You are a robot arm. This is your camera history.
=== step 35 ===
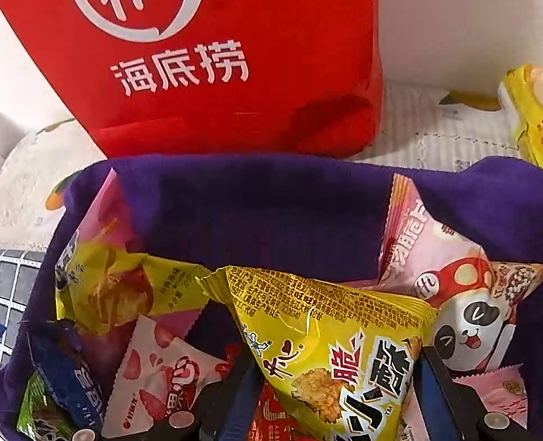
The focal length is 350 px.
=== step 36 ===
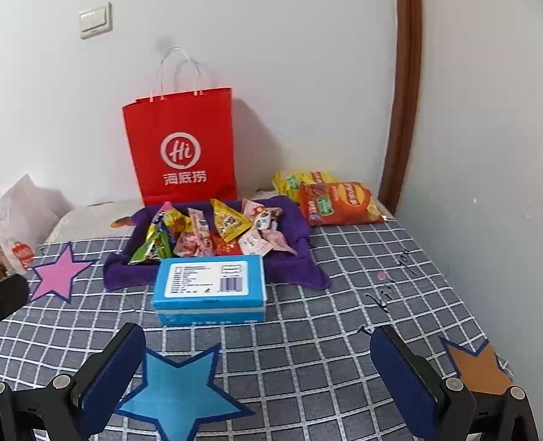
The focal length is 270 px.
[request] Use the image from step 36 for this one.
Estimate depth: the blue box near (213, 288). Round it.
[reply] Somewhere near 34 centimetres.
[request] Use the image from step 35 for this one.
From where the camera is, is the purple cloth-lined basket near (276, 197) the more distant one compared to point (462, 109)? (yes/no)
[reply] no
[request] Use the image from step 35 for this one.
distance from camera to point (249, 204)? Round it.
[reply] It's roughly 21 centimetres from the lens.
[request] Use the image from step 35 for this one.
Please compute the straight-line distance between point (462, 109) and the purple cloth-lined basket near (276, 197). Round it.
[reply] Approximately 18 centimetres.
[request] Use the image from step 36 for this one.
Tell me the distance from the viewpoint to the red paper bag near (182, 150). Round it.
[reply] Close to 52 centimetres.
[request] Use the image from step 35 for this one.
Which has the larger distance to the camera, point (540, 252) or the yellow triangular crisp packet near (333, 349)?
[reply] The farther one is point (540, 252).
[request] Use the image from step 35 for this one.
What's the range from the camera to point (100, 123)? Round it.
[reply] Roughly 24 centimetres.
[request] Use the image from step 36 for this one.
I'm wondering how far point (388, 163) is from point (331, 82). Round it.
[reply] It comes to 31 centimetres.
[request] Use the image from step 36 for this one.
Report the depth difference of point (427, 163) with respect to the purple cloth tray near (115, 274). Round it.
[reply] 24 centimetres farther.
